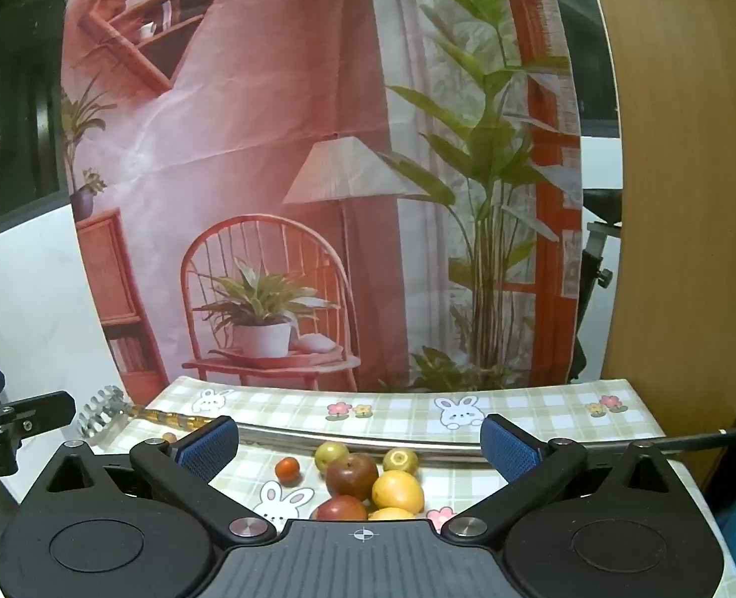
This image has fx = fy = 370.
What's the camera depth reading for the checked tablecloth at (x=400, y=406)? I need it in millimetres. about 604 mm
Checking: how far is the small red-orange fruit at (x=287, y=468) from my camera right now? I need it in millimetres. about 447 mm
The orange at (x=397, y=491): less than 200 mm from camera? (yes/no) no
At what distance from the camera does the surface at (x=380, y=218) appear? I need it in millimetres. about 728 mm
If you measured from the camera, how much farther would the surface at (x=391, y=335) be than the dark red apple at (x=351, y=476)? I need it in millimetres. about 421 mm
The small red-orange fruit at (x=287, y=468) and the dark red apple at (x=351, y=476): distance? I need it in millimetres. about 103 mm
ok so the surface at (x=54, y=236) and the surface at (x=186, y=239), which one is further away from the camera in this shot the surface at (x=54, y=236)
Give the depth of the surface at (x=267, y=394) relative to the camera. I need it in millimetres. about 675 mm
